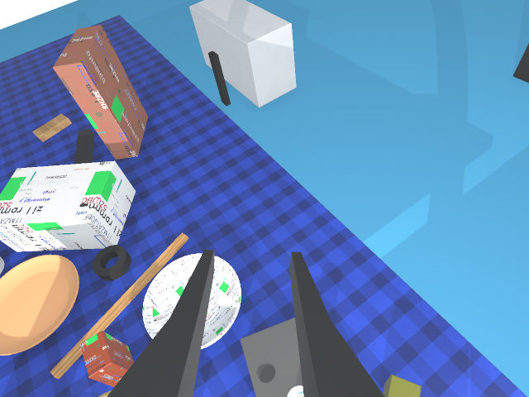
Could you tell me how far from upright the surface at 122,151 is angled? About 0 degrees
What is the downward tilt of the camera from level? About 51 degrees
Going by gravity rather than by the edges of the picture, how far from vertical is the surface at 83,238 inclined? About 0 degrees
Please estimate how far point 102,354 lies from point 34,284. About 26.3 centimetres
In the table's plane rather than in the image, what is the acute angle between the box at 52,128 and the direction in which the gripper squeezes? About 50 degrees
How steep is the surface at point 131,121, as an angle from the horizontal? About 90 degrees
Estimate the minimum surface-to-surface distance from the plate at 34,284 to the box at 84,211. About 1.9 centimetres
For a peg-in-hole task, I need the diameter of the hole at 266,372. About 2.4 centimetres
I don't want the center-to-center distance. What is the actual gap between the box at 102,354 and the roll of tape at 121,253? About 12.2 centimetres
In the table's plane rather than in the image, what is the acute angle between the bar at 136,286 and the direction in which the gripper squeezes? About 54 degrees
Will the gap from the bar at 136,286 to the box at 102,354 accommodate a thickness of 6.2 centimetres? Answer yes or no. No
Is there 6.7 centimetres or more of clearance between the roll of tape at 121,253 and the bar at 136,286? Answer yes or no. No
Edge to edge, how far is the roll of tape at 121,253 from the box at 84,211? About 0.6 centimetres
